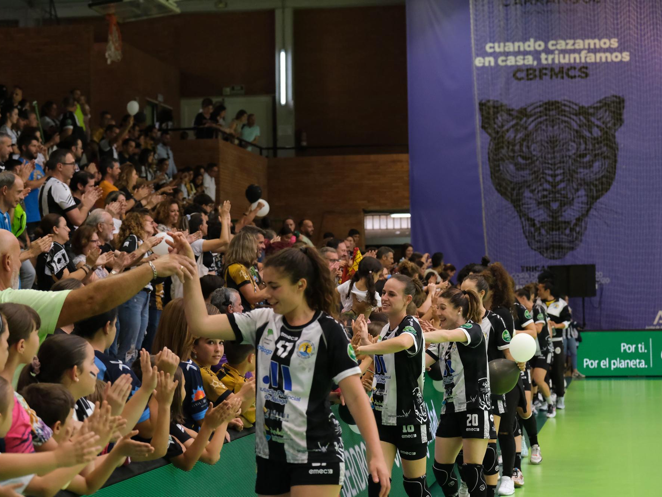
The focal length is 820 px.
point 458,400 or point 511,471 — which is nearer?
point 458,400

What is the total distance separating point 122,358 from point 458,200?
1209 cm

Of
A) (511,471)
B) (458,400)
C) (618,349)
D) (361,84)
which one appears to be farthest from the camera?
(361,84)

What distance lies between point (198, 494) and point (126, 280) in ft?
3.89

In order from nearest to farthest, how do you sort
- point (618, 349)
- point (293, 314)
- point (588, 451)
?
1. point (293, 314)
2. point (588, 451)
3. point (618, 349)

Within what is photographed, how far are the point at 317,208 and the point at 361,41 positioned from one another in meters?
5.30

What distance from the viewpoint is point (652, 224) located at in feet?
58.3

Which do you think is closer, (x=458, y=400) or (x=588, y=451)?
(x=458, y=400)

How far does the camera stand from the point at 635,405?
1332 centimetres

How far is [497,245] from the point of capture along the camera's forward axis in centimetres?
1800

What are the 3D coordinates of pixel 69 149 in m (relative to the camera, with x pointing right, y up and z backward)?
(-3.03, 1.15, -9.52)

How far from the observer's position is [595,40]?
18.0m

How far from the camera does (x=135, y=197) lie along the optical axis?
1003 centimetres

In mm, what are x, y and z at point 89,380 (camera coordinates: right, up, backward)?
(-943, -516, -3211)

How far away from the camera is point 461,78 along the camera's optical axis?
18.3 m

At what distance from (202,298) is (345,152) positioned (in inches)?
817

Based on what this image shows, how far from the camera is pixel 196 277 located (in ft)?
11.5

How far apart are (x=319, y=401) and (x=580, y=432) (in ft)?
27.6

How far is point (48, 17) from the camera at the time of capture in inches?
801

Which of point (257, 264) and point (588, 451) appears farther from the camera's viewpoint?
point (588, 451)

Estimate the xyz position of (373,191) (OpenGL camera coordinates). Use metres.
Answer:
(1.14, 1.52, -21.82)

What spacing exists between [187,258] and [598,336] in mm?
15508

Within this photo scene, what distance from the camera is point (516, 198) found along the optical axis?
710 inches
